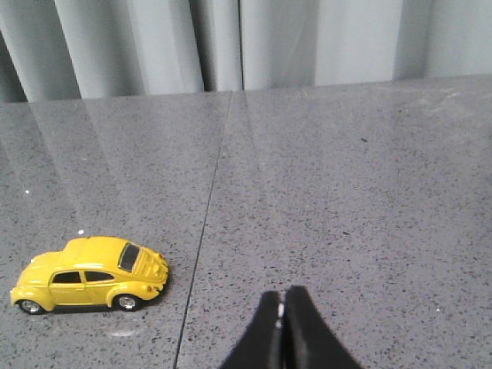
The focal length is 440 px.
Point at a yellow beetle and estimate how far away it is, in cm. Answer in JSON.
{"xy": [109, 270], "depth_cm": 29.8}
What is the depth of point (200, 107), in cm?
61.9
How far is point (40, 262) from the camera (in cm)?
32.0
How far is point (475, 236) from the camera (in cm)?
35.6
